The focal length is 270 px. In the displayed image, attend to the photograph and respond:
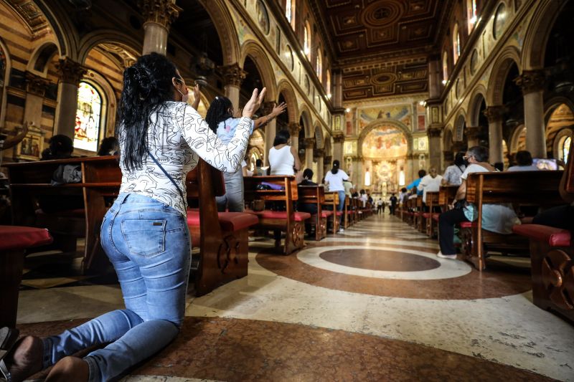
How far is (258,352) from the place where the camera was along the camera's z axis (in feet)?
3.79

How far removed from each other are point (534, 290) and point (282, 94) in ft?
41.1

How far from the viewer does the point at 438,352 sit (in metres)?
1.18

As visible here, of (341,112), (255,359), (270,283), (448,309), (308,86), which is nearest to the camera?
(255,359)

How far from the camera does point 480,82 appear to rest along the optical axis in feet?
36.1

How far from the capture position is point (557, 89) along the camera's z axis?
1048cm

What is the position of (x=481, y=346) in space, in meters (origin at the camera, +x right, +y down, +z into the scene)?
(0.90, 0.72, 1.25)

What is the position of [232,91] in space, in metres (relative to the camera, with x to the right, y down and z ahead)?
(-1.59, -2.93, 7.92)

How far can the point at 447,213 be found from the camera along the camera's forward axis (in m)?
3.33

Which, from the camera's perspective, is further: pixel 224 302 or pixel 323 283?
pixel 323 283

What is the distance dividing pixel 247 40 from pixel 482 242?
8.33 metres

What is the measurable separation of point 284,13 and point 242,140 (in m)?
11.5

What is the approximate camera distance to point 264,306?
5.54 feet

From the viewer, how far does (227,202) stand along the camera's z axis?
289 cm

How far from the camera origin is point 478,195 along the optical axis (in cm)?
273

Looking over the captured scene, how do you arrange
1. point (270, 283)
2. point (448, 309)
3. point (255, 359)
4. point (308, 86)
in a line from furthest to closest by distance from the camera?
point (308, 86) → point (270, 283) → point (448, 309) → point (255, 359)

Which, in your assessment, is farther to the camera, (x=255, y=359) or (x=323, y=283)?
(x=323, y=283)

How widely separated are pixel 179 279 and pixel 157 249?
16 cm

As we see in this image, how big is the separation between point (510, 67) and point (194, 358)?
12444mm

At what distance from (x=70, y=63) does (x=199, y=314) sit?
29.4 feet

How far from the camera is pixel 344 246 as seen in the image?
4242 millimetres

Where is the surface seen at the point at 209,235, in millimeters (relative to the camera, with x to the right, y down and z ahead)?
(-543, 310, 1878)

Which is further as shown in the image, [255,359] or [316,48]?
[316,48]
